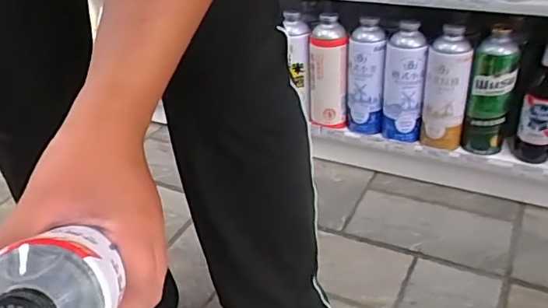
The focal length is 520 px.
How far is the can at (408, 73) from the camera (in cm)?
105.8
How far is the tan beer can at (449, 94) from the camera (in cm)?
101.9
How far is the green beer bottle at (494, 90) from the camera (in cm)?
99.4
